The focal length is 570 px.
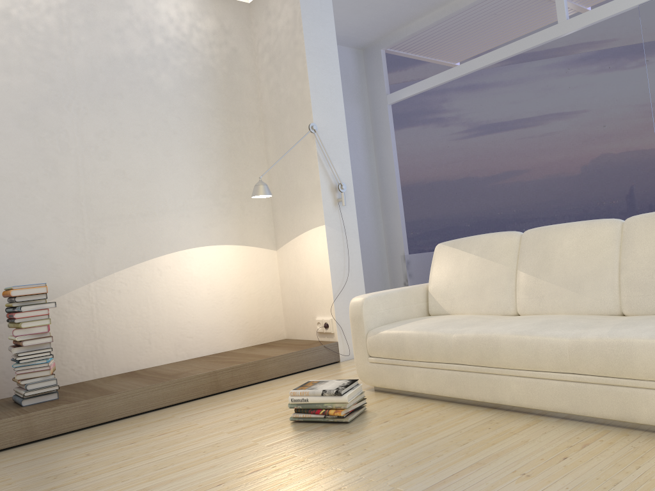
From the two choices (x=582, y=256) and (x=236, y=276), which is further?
(x=236, y=276)

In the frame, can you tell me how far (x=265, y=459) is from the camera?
2375 mm

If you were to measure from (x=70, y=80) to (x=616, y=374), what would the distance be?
3864 mm

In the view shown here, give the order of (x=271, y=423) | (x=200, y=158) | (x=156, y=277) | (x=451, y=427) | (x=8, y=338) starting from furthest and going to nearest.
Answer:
(x=200, y=158)
(x=156, y=277)
(x=8, y=338)
(x=271, y=423)
(x=451, y=427)

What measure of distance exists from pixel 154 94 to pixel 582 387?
3637 mm

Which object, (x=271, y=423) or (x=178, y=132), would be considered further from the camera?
(x=178, y=132)

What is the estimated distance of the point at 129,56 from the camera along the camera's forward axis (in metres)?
4.33

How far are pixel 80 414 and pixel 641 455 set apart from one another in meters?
2.79

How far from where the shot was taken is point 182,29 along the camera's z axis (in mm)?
4643

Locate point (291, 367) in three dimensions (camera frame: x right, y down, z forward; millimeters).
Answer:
(-264, 896, 4150)

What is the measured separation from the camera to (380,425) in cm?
267

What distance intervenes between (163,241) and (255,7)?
7.41 ft

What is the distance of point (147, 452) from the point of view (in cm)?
265

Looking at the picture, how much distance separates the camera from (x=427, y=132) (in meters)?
10.6

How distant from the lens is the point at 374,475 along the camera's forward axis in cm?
206

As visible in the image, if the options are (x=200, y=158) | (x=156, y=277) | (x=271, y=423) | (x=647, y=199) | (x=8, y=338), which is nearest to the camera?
(x=271, y=423)

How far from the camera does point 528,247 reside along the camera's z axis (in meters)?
3.23

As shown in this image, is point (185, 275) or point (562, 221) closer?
point (185, 275)

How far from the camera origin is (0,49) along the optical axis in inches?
149

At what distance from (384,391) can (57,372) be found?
2.20 m

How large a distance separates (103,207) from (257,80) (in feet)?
6.00

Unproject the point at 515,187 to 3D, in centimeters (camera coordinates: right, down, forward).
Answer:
(342, -105, 1033)

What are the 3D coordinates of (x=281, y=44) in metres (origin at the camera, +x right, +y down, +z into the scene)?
(-0.38, -1.69, 4.75)
